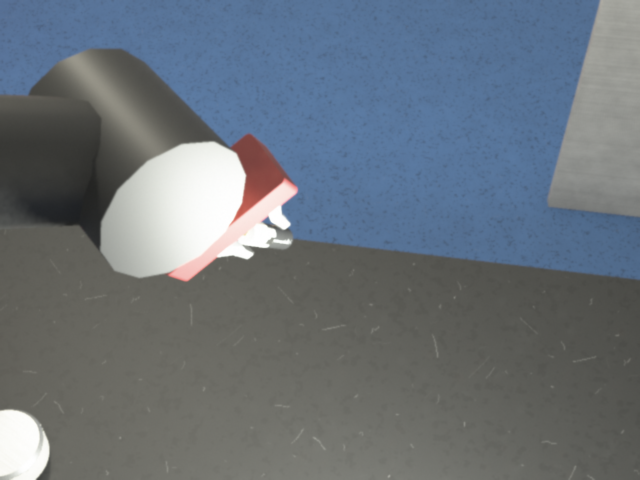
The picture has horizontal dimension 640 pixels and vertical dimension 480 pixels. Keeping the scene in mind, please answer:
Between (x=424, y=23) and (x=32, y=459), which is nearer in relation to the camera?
(x=32, y=459)

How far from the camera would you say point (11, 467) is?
96.4 centimetres

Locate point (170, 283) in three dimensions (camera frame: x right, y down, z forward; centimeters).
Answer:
(-18.4, 5.4, 116.6)

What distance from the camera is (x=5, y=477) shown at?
0.959 metres

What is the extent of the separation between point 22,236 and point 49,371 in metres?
0.218

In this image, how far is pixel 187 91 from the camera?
2526mm

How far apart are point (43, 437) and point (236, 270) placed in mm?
314

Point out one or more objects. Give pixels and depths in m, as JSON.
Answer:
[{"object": "battery", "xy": [267, 236], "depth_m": 0.712}]

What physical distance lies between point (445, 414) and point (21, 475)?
454 millimetres

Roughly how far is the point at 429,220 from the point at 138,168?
1.803 meters

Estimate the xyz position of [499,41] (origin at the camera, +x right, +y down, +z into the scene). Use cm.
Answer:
(50.7, -56.1, 267.0)

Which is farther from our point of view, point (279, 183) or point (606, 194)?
point (606, 194)

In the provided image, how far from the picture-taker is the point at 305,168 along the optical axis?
233.6 cm

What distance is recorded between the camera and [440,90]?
2531mm

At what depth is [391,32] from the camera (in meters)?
2.697

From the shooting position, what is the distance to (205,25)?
2.717 m

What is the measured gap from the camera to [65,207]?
46.9 centimetres

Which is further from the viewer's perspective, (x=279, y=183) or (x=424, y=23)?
(x=424, y=23)
